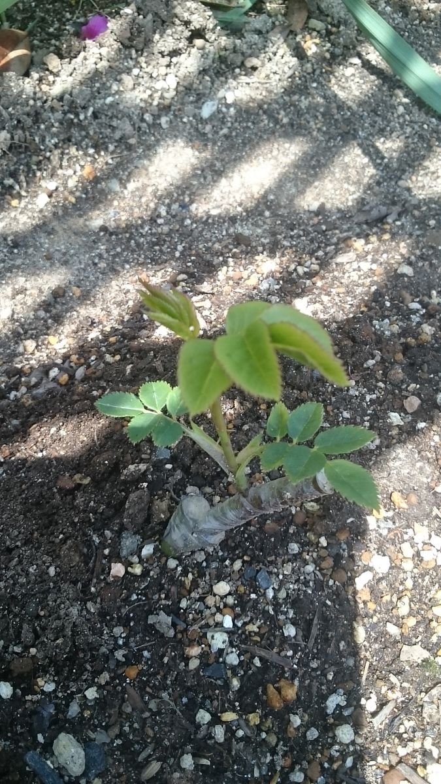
- Bigger object, the plant stem at (234, 512) or the wood chip at (268, 655)? answer pls
Tell me briefly.
- the plant stem
- depth of the plant stem at (234, 512)
[metres] Answer in a sentence.
- The depth is 0.28 m.
- Tell me how far into the scene the wood chip at (268, 655) sits, measured from the camera. [metres] Answer in a sentence.
- The wood chip at (268, 655) sits about 0.31 m away.
